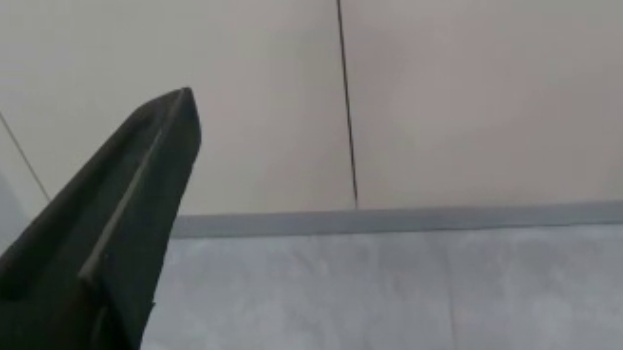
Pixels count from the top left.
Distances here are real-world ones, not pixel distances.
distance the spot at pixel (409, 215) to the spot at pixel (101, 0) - 0.531 m
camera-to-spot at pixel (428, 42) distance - 0.658 m
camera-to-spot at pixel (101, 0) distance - 0.641 m
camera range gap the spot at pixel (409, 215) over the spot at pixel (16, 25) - 0.275 m
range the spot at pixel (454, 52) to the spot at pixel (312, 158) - 0.236 m
